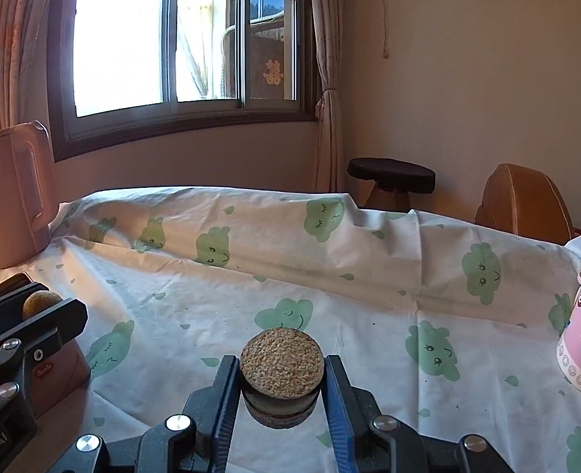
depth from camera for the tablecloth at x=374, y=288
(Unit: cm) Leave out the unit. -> 27.7
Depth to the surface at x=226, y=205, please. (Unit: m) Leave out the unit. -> 0.358
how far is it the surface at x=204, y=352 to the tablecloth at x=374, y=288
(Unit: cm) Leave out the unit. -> 16.2
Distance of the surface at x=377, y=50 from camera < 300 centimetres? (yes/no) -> Yes
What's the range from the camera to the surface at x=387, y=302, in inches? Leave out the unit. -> 10.6
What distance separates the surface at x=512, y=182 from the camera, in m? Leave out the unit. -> 0.988
